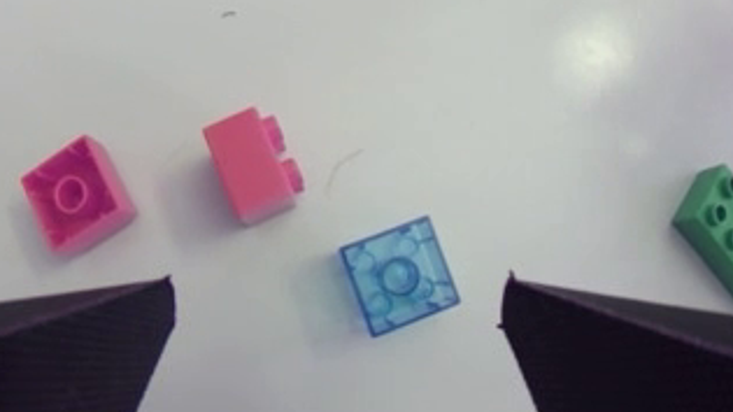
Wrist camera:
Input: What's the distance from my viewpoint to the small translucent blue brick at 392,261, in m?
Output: 0.168 m from the camera.
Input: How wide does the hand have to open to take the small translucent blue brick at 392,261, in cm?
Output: 3.0 cm, roughly.
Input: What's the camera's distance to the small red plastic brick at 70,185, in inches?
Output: I'd estimate 6.8 in.
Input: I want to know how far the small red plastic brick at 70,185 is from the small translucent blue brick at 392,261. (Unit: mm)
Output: I get 115 mm.
